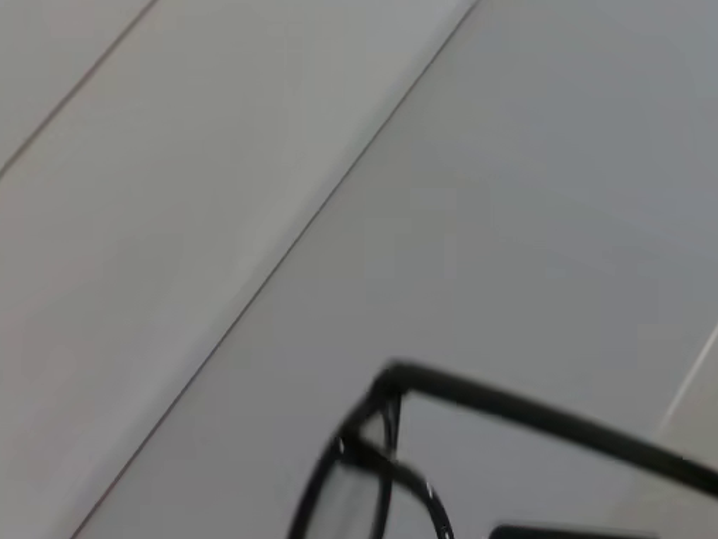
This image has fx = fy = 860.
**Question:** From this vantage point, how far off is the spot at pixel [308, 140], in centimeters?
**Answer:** 78.1 centimeters.

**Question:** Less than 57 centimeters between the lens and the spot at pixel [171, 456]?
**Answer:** No.

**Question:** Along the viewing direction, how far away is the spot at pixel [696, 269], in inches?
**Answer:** 31.6 inches.

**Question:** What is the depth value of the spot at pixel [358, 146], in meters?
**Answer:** 0.880 meters.

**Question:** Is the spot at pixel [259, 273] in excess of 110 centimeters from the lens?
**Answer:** No.

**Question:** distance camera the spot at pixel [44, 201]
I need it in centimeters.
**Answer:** 52.3 centimeters.

